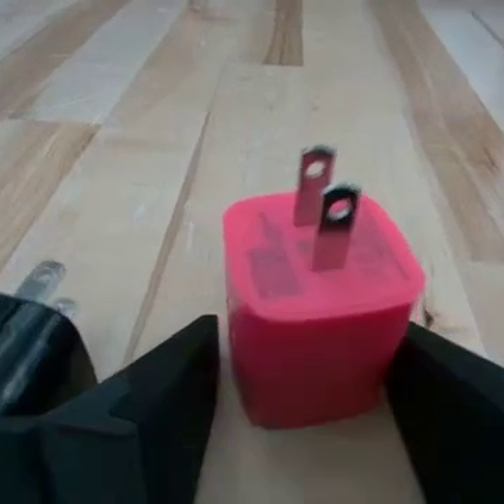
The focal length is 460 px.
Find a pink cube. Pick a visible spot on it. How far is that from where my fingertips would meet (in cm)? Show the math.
Where the fingertips would meet: at (303, 335), depth ≈ 11.0 cm
Pink cube: at (318, 308), depth ≈ 7.4 cm
Ahead = object depth − fingertip depth = 7.4 − 11.0 = -3.6 cm
Right of the fingertips ≈ -0.1 cm
Down from the fingertips ≈ -1.1 cm
Straight-line distance = √(ahead² + right² + down²) = √((-3.6)² + (-0.1)² + (-1.1)²) = 3.8 cm
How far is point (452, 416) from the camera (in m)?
0.074
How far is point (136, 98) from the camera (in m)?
0.223
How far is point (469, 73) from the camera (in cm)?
26.2
